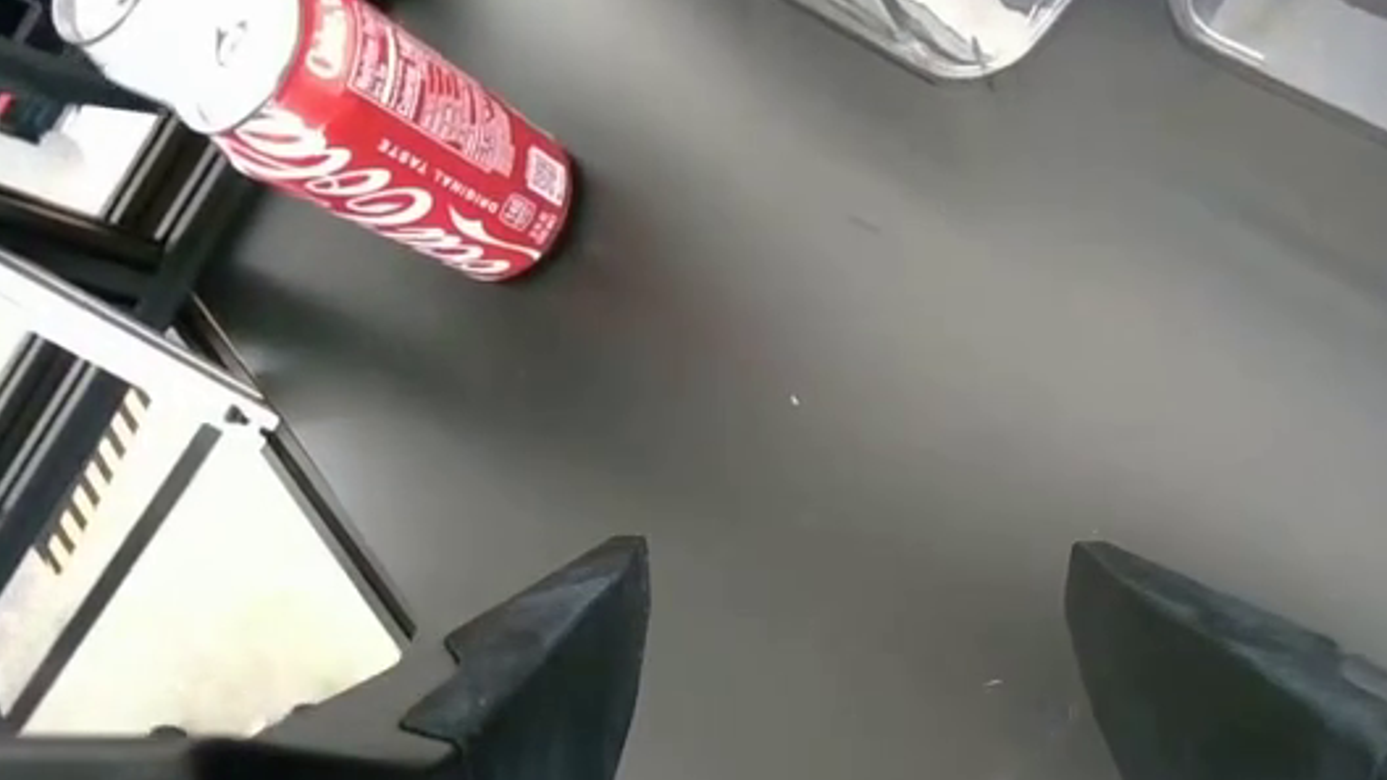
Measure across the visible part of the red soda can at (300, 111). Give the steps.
Actual size ≈ 6.4 cm
Edge pixels: (253, 178), (375, 7)
Size in the image = √((375 − 253)² + (178 − 7)²) = 210 px
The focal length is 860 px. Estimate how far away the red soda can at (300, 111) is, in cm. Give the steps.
Distance = focal length × actual size / size in the image = 860 × 6.4 / 210 = 26.2 cm
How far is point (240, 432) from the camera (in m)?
0.407
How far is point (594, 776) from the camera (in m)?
0.085
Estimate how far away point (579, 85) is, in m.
0.361
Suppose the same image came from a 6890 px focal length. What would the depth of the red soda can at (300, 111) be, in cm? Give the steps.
Distance = focal length × actual size / size in the image = 6890 × 6.4 / 210 = 210.0 cm
